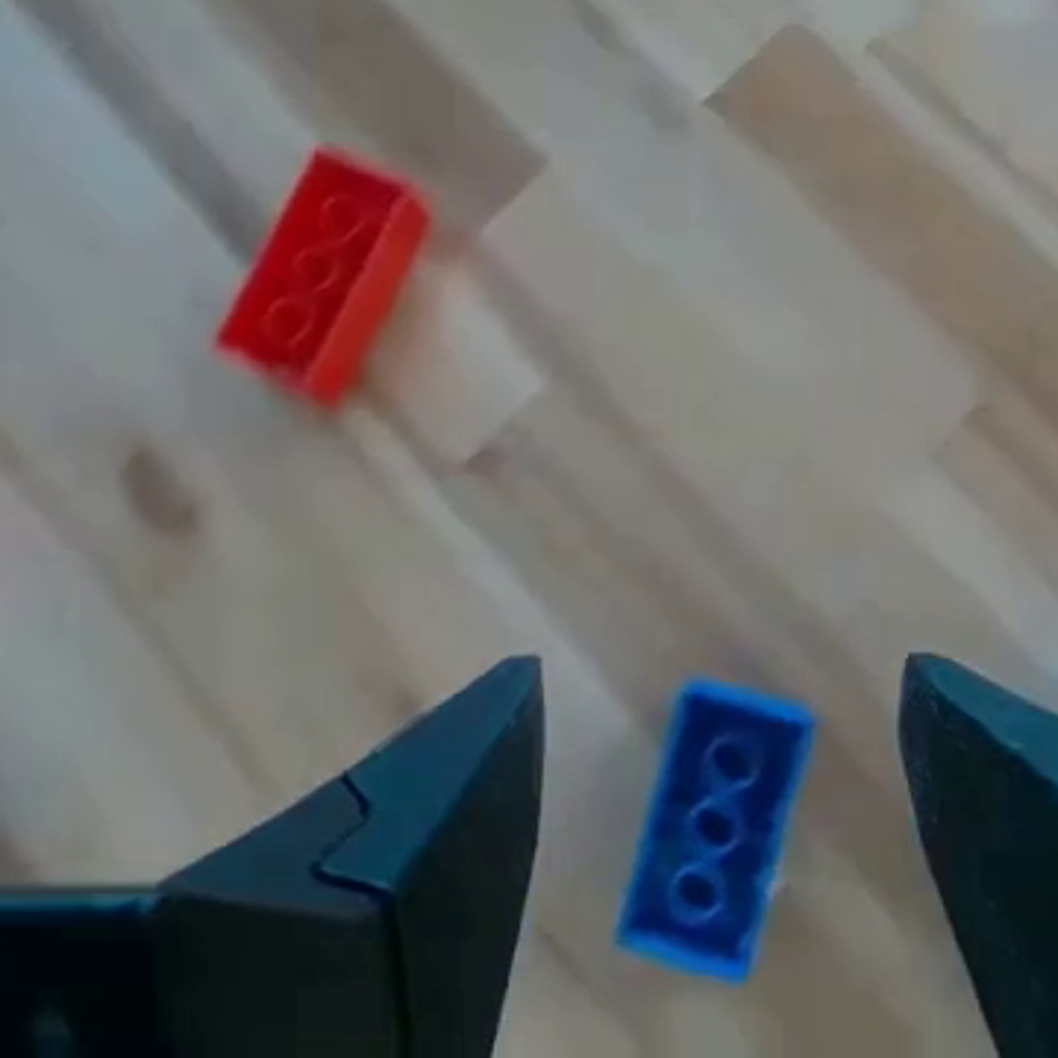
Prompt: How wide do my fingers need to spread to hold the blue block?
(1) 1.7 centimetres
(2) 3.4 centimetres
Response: (2) 3.4 centimetres

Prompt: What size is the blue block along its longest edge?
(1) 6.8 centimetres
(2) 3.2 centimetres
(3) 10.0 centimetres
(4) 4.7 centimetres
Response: (1) 6.8 centimetres

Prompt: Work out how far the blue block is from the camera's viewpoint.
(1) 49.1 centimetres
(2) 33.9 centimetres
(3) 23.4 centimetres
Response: (3) 23.4 centimetres

